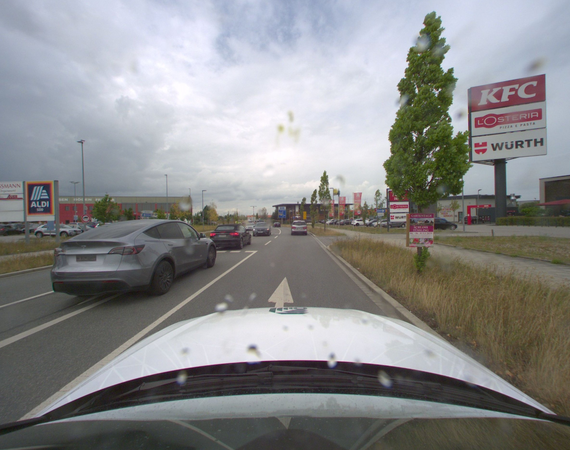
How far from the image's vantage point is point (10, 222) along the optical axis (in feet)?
53.6

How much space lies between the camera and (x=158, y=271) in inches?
190

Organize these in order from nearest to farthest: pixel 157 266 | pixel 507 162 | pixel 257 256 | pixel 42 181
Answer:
pixel 157 266
pixel 257 256
pixel 42 181
pixel 507 162

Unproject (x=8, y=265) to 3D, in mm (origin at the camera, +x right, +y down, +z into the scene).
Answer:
(-9966, 1440, 8408)

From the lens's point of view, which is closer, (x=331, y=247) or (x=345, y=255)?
(x=345, y=255)

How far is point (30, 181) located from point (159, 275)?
63.6ft

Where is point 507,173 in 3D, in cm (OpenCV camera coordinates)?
(3154, -727, 3285)

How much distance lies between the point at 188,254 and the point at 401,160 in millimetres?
5891

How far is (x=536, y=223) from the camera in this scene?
2912 centimetres

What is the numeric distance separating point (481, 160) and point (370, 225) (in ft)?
72.1

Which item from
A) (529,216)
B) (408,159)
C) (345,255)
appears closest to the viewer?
(408,159)

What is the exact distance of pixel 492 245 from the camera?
11445 millimetres

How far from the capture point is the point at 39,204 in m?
16.2

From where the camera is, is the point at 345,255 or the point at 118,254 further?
the point at 345,255

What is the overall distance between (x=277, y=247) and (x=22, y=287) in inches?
389

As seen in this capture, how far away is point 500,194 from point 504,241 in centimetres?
2762

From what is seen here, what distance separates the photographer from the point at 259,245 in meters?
15.2

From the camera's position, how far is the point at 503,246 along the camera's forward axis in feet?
36.6

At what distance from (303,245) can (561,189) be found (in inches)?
1846

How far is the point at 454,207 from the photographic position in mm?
48803

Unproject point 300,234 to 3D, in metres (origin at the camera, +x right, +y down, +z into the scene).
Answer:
(1.71, 1.07, 26.86)

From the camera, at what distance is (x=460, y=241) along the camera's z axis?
13.0 m

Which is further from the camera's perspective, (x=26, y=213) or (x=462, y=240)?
(x=26, y=213)
